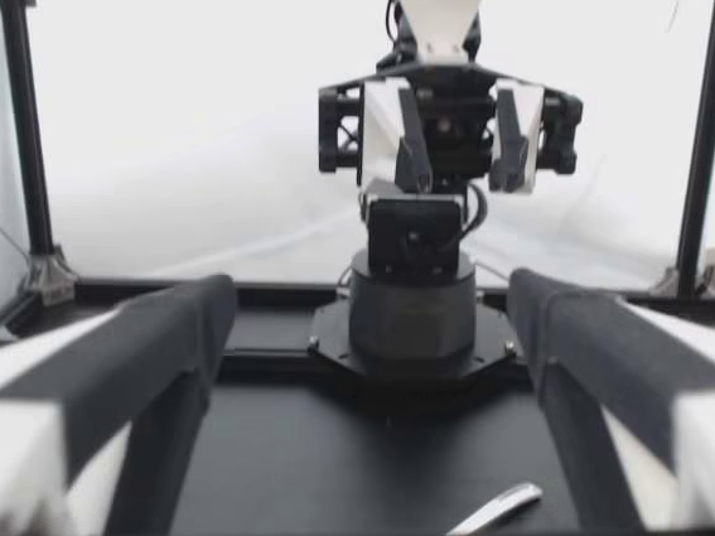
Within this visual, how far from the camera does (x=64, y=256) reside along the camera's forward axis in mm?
961

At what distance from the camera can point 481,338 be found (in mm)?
789

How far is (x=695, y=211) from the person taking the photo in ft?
2.912

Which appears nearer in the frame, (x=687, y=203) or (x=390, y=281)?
(x=390, y=281)

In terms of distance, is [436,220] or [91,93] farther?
[91,93]

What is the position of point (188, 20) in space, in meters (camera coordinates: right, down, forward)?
(-0.190, -0.279, 0.906)

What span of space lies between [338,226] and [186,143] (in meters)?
0.213

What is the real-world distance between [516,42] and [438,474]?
0.513m

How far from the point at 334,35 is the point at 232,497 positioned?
55.2 centimetres

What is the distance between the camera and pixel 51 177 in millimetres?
949

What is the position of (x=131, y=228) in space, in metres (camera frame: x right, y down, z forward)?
(-0.275, -0.048, 0.988)

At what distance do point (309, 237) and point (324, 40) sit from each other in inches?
9.63

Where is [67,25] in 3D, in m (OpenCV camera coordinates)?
(-0.320, -0.268, 0.892)

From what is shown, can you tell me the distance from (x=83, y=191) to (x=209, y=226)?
0.500 feet

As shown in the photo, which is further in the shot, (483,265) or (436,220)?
(483,265)

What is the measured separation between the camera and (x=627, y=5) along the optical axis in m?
0.876

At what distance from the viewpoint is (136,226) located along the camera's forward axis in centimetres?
98.8

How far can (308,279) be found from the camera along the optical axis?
1042mm

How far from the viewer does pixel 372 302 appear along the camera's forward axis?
74.1 centimetres

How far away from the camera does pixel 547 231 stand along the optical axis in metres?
1.004

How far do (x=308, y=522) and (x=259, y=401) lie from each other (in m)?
0.173
